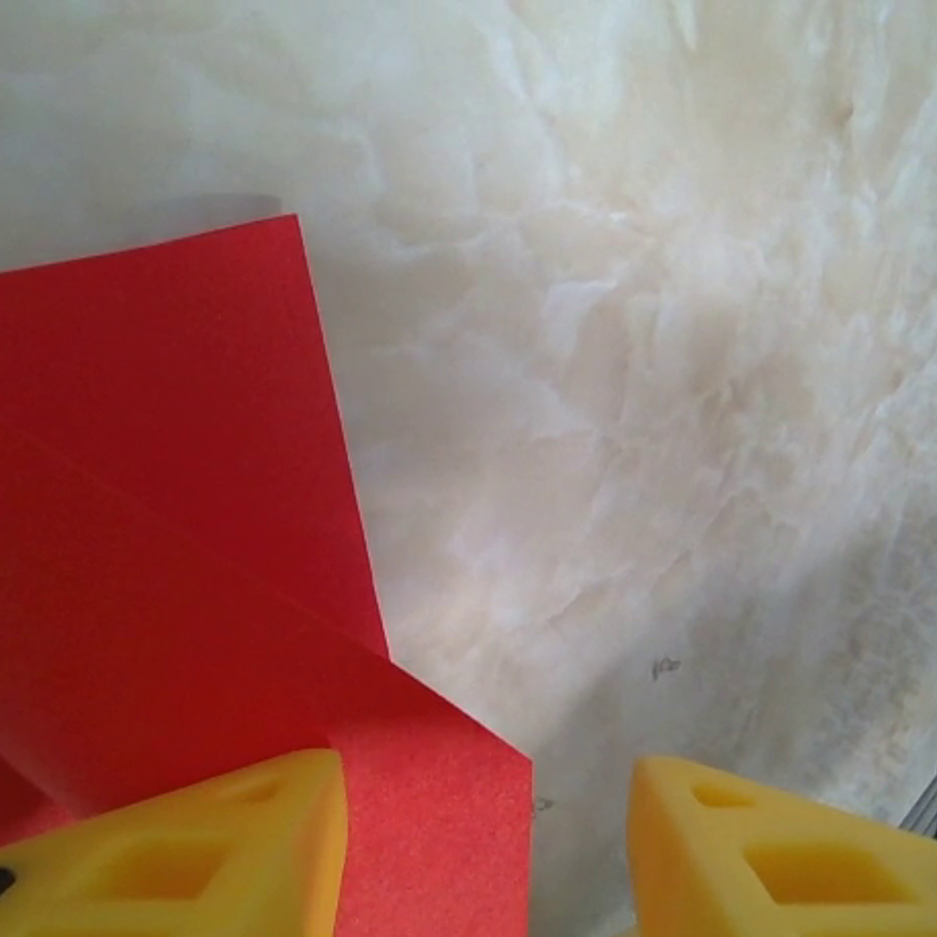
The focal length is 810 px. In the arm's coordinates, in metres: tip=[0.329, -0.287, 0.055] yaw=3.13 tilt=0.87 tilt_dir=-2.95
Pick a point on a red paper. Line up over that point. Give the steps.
Red paper: pixel (134, 653)
Where the gripper would land: (440, 764)
Gap right in the picture ≈ -0.028 m
Gap up in the picture ≈ 0.020 m
Picture right, in the arm's axes = (cos(yaw), sin(yaw)) = (cos(3.13), sin(3.13)) = (-1.000, 0.012)
Picture up, in the arm's axes = (-sin(yaw), cos(yaw)) = (-0.012, -1.000)
Move = gap right × picture right + gap up × picture up = -0.028 × (-1.000, 0.012) + 0.020 × (-0.012, -1.000) = (0.028, -0.020) m
Target = tip + move = (0.329, -0.287) + (0.028, -0.020) = (0.357, -0.307) m
Length of the move = √(0.028² + (-0.020)²) = 0.034 m
Lined up before the move (within 0.02 m)? 0.034 ≥ 0.02, so no
